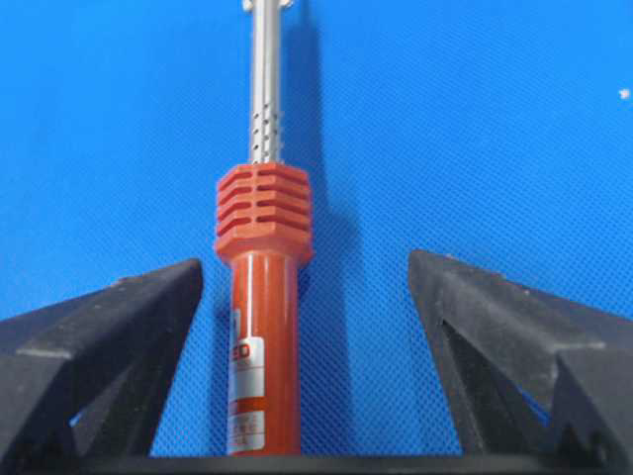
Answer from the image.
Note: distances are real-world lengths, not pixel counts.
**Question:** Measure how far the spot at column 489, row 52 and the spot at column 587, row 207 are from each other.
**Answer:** About 5.2 centimeters.

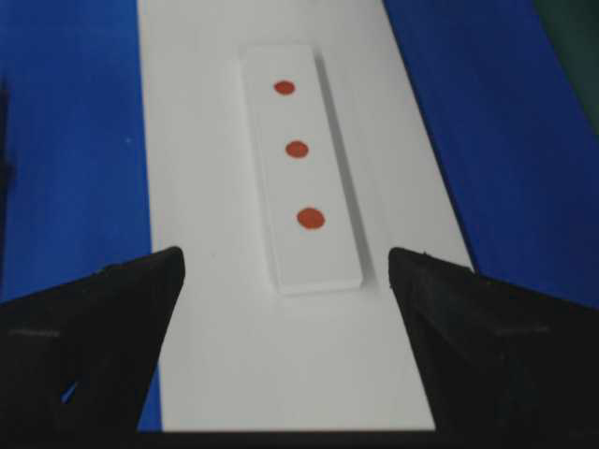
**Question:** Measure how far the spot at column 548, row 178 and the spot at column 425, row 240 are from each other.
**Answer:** About 12.7 centimeters.

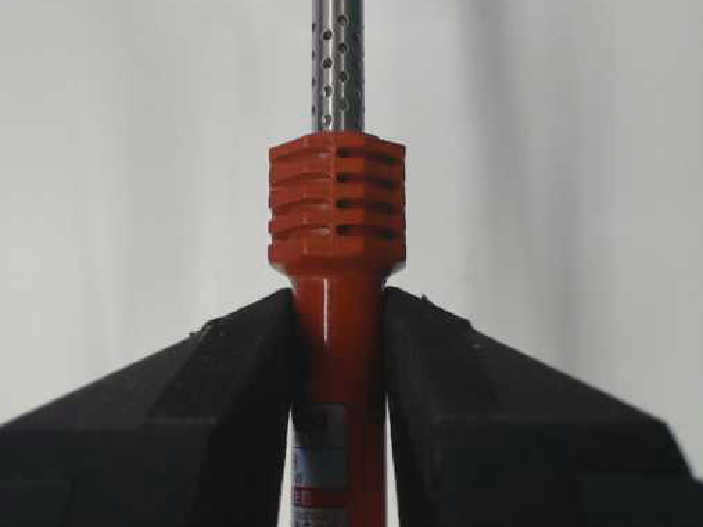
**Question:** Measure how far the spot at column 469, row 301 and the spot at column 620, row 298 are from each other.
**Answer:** About 4.5 centimeters.

